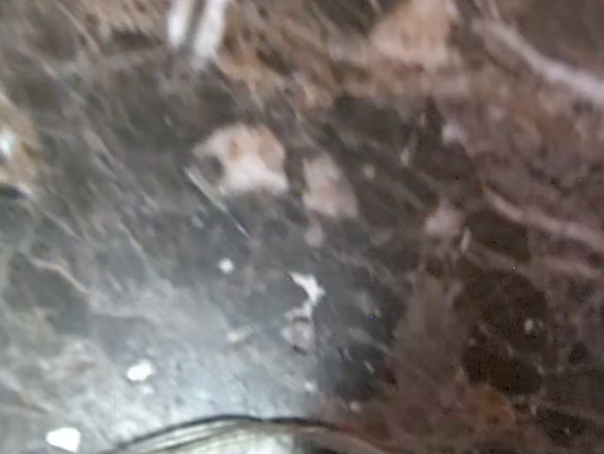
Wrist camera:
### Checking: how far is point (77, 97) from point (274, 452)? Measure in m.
About 0.067 meters, straight-line.

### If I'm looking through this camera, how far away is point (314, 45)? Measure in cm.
About 9.9 centimeters.

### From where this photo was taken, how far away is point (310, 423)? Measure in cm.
The depth is 10.8 centimeters.

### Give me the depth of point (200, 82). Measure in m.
I'd say 0.105 meters.

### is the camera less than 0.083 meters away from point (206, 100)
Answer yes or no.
No.

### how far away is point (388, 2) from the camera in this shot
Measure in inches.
3.8 inches from the camera.

